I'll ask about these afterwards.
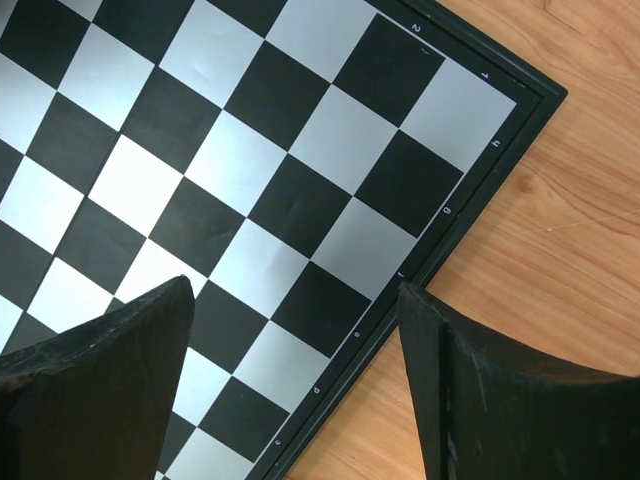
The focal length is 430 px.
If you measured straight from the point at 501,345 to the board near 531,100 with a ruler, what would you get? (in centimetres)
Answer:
13.5 cm
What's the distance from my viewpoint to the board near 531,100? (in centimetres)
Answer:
18.3 cm
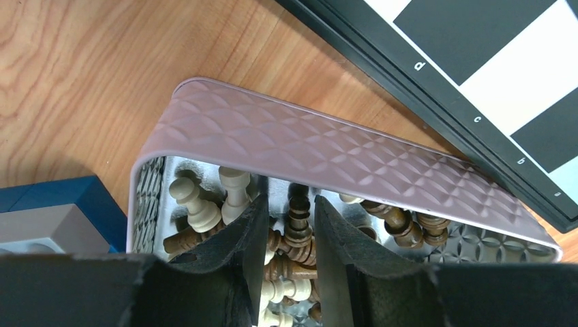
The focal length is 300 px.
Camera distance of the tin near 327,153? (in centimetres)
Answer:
10.4 cm
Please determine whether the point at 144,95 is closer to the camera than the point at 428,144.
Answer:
yes
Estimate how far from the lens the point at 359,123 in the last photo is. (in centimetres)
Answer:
13.4 cm
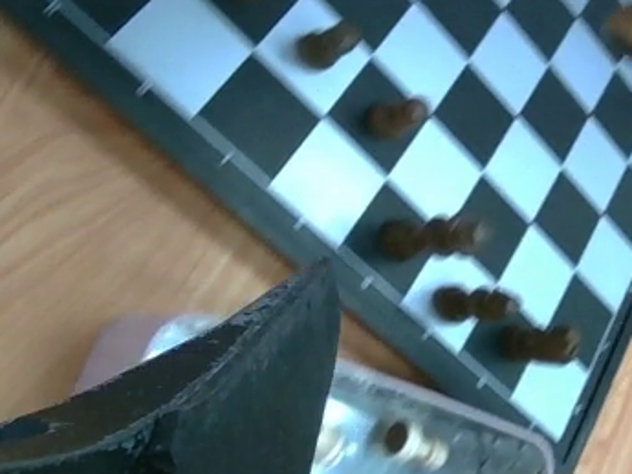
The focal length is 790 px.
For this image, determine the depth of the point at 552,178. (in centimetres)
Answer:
36.4 cm
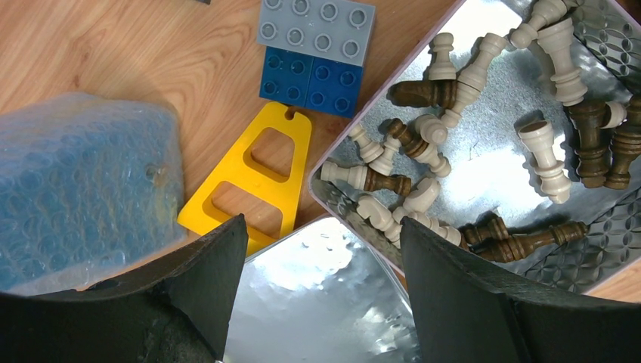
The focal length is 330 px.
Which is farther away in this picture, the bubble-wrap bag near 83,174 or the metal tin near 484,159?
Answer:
the metal tin
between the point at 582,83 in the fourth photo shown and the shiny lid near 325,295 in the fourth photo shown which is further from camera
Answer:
the shiny lid near 325,295 in the fourth photo shown
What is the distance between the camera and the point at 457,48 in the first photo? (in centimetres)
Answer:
18.2 cm
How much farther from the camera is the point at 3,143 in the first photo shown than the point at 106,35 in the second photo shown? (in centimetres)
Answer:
9.8 cm
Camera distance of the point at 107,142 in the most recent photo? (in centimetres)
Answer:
19.0 cm
